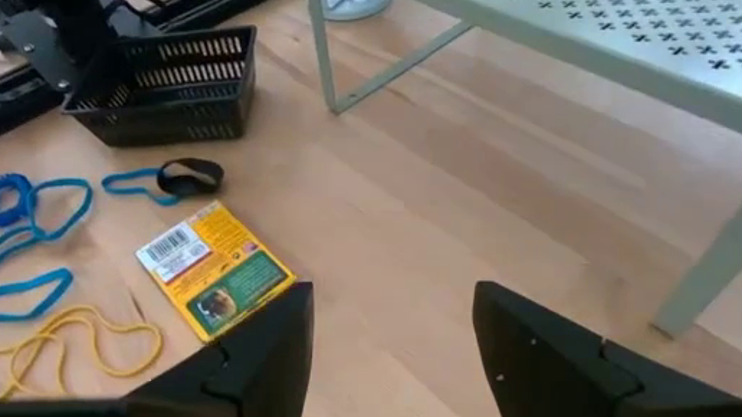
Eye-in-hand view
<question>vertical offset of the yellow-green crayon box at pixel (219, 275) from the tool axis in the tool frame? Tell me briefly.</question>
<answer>It's 90 mm down.</answer>
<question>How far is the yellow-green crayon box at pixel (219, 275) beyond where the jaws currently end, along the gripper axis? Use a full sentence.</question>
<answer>The yellow-green crayon box at pixel (219, 275) lies ahead of the gripper tips, along the gripper axis, by 192 mm.</answer>
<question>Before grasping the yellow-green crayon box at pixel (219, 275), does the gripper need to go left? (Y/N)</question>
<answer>Y.</answer>
